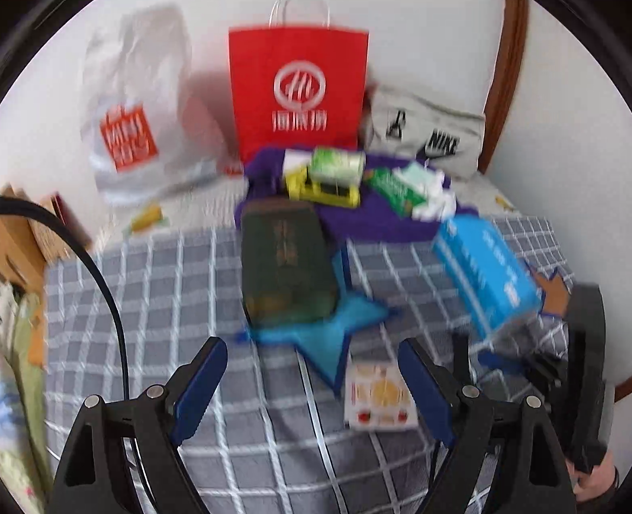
range to the white plastic bag at column 132, row 111: 22.1 centimetres
depth of the purple towel at column 357, row 223: 29.3 centimetres
measured depth of the green sachet at column 390, row 190: 37.3 centimetres
farther object (the Nike pouch at column 429, row 135 | the green tissue pack at column 337, row 166): The Nike pouch
the blue tissue box at column 486, row 271 depth estimate: 22.6 centimetres
distance camera to the point at column 211, row 405: 16.7 centimetres
direct distance the grey checked blanket at column 156, row 297–the green tissue pack at column 337, row 166: 28.4 centimetres
deeper object, the red paper bag at column 298, row 83 vs the grey checked blanket at column 156, row 297: The red paper bag
